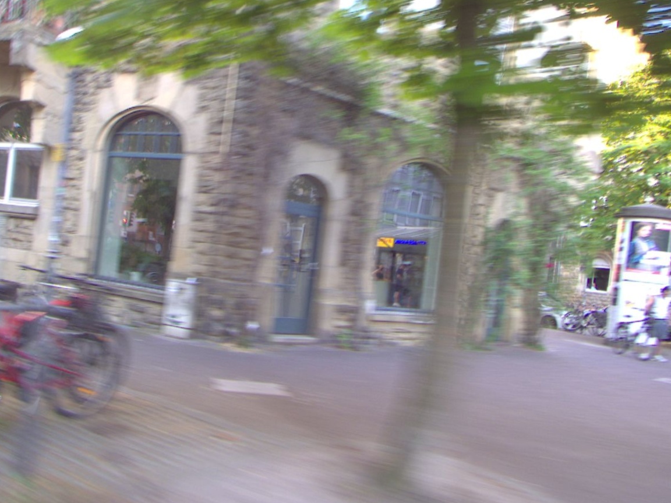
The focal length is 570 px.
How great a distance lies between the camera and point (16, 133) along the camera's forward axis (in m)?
13.3

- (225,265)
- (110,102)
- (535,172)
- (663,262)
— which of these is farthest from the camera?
(663,262)

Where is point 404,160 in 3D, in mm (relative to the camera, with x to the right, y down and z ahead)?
(1227, -1618, 10970)

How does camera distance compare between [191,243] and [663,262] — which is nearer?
[191,243]

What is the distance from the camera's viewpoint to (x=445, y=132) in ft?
11.7

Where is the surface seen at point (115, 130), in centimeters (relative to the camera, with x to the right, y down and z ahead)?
(-377, -200, 944)

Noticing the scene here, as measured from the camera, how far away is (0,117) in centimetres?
1284

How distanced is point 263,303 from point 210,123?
9.15 feet

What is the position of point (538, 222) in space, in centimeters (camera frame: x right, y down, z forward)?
(446, -62, 1373)

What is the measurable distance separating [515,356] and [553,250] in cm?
289

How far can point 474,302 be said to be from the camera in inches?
140

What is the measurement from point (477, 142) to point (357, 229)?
662 centimetres

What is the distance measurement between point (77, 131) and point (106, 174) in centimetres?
90

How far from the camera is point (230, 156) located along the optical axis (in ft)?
27.6

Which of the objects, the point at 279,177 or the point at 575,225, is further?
the point at 575,225

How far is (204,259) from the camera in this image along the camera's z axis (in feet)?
28.1

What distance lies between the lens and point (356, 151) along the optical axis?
32.7 ft

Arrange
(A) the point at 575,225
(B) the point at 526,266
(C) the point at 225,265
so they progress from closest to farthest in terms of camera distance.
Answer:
(C) the point at 225,265 → (B) the point at 526,266 → (A) the point at 575,225

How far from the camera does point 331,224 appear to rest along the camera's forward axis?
32.5ft

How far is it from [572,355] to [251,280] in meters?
8.36

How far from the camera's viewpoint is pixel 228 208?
8537 millimetres

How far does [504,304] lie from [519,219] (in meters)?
1.81

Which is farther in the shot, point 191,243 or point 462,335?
point 191,243
